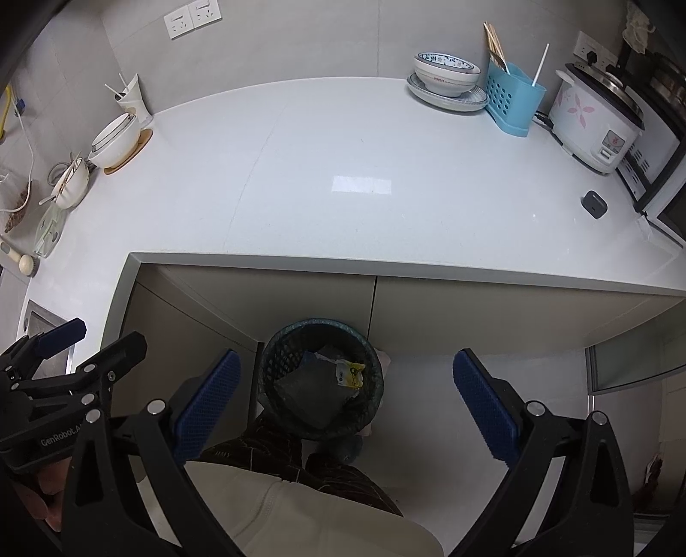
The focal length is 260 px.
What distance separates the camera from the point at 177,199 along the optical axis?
0.368 metres

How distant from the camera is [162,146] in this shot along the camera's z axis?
1.508 feet

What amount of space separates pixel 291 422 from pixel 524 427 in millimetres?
581

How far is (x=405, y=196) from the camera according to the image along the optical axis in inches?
13.52

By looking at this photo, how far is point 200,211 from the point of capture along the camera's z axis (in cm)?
35.1

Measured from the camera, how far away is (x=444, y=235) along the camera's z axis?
1.034 feet

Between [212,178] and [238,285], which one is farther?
[238,285]

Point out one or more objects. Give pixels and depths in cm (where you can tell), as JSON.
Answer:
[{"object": "crumpled yellow-and-white wrapper", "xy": [349, 374], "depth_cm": 70.0}, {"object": "dark mesh waste bin", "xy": [278, 360]}]

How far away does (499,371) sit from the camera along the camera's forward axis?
3.249 feet

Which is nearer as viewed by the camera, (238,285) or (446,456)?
(238,285)

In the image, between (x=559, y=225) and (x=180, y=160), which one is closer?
(x=559, y=225)

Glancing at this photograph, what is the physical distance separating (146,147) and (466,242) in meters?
0.764

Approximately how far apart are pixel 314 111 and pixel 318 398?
0.674 m

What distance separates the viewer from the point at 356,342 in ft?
1.970

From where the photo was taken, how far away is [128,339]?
10.5 centimetres

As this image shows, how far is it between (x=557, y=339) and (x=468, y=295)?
61.9cm

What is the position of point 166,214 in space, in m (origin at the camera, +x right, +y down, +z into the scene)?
(-0.307, -0.110, 0.356)

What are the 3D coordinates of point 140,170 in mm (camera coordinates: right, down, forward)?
(-481, -251, 429)
